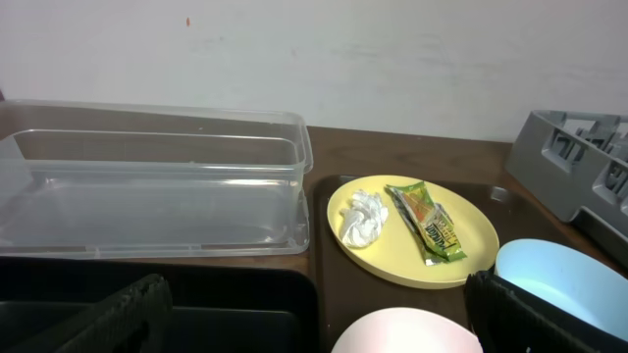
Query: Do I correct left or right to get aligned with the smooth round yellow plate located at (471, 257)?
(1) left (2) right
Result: (2)
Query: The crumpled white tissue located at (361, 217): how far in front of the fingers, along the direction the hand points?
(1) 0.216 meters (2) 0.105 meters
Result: (1)
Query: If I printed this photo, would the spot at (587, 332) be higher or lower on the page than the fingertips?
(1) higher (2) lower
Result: (2)
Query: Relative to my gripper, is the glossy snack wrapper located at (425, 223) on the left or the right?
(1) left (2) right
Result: (2)
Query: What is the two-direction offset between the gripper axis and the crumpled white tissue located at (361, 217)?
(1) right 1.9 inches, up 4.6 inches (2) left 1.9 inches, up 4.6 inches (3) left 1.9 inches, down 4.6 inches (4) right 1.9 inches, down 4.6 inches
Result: (4)
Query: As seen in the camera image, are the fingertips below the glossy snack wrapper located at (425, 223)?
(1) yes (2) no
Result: (1)
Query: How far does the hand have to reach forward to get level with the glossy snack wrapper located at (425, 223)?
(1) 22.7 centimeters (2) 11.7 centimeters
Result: (1)
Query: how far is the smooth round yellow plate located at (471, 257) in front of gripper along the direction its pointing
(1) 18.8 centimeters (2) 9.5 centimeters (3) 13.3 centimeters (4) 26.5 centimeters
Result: (1)
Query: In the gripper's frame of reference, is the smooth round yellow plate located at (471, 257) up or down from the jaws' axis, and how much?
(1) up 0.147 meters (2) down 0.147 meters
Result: (2)
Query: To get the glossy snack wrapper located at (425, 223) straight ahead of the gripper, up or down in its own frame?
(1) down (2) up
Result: (1)
